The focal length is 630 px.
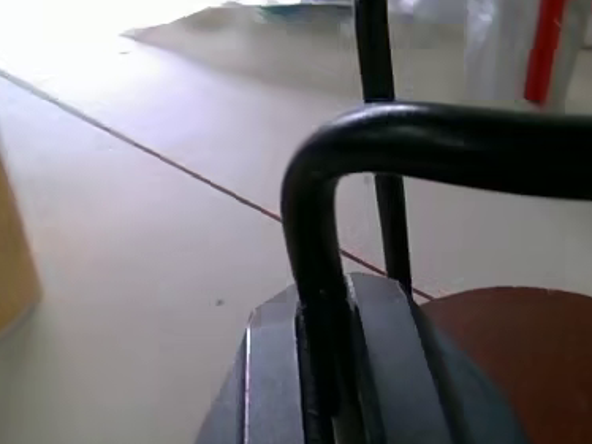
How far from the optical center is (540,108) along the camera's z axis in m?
0.308

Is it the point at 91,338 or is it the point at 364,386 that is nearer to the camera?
the point at 364,386

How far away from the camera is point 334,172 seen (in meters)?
0.066

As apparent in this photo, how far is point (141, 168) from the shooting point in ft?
0.949

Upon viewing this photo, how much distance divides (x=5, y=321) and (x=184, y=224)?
79 mm

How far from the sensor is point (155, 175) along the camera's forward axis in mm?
285

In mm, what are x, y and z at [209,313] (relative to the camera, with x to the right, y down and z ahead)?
(-31, 33, 219)

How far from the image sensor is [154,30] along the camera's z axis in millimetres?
407

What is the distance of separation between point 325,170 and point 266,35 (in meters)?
0.353

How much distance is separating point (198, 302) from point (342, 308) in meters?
0.154

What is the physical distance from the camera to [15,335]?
0.209 metres

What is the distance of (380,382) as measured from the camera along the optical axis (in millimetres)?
69

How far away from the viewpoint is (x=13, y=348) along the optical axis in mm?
204

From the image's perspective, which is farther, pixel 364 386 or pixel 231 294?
pixel 231 294

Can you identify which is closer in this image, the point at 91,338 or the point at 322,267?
the point at 322,267

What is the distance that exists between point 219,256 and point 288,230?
6.91 inches

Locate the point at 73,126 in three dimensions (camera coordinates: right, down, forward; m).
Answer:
(-0.115, -0.049, 0.321)

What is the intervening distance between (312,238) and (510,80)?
0.849 feet

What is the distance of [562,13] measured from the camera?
27.8 cm

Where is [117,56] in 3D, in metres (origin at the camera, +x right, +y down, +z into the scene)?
(-0.109, -0.101, 0.385)

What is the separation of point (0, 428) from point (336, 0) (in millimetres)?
276
